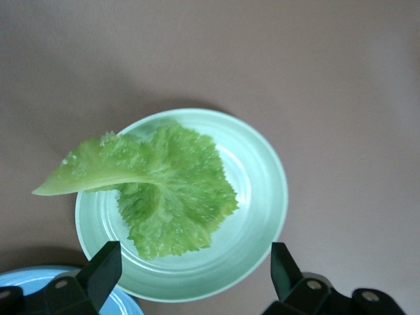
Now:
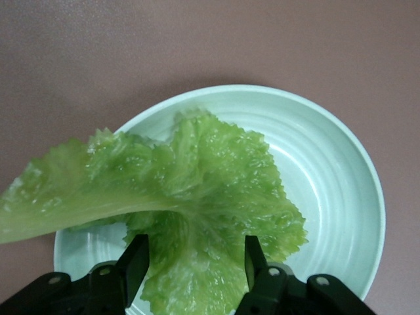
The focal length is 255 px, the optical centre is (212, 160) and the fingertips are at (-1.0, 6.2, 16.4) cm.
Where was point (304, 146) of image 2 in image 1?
[239, 146]
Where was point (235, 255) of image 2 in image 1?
[190, 214]
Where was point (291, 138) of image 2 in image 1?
[230, 141]
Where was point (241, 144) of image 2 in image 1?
[197, 143]
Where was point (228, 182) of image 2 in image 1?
[187, 167]
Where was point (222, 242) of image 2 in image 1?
[182, 205]
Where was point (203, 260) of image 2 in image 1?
[168, 214]
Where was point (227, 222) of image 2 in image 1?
[185, 193]
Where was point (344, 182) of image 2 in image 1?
[264, 171]
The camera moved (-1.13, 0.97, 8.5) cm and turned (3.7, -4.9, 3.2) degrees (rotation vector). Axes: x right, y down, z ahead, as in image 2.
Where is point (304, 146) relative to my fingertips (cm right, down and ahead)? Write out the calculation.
Match in image 1: (239, 146)
Lens distortion: small
Corrected for the turn = (239, 146) rotated by (-3.7, 4.9, -3.2) degrees = (261, 160)
Parallax in x = 261 − 304 = -43 px
Pixels from centre = 261 − 212 = 49 px
Depth = (focal length × move right − pixels from centre × move ahead) / parallax = (255 × (-1.13) − 49 × 8.5) / (-43) = (-288.15 − 416.5) / (-43) = -704.65 / (-43) = 16.4 cm
Right of the camera = (x − centre x) × depth / focal length = (304 − 212) × 16.4 / 255 = 5.9 cm
Down from the camera = (y − centre y) × depth / focal length = (146 − 160) × 16.4 / 255 = -0.9 cm
From the fingertips = (right, down, depth) − fingertips = (5.9, -0.9, 16.4) − (-1.0, 6.2, 16.4) = (6.9, -7.1, 0.0) cm
Would closing now pinch that exact spot? no
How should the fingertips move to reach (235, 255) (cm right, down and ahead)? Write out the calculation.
Match in image 1: (190, 214)
Lens distortion: small
Corrected for the turn = (190, 214) rotated by (-3.7, 4.9, -3.2) degrees = (215, 232)
Parallax in y = 232 − 255 = -23 px
Pixels from centre = 232 − 160 = 72 px
Depth = (focal length × move down − pixels from centre × move ahead) / parallax = (255 × 0.97 − 72 × 8.5) / (-23) = (247.35 − 612) / (-23) = -364.65 / (-23) = 15.9 cm
Right of the camera = (x − centre x) × depth / focal length = (235 − 212) × 15.9 / 255 = 1.4 cm
Down from the camera = (y − centre y) × depth / focal length = (255 − 160) × 15.9 / 255 = 5.9 cm
From the fingertips = (right, down, depth) − fingertips = (1.4, 5.9, 15.9) − (-1.0, 6.2, 16.4) = (2.4, -0.3, -0.5) cm
Would closing now pinch that exact spot? maybe
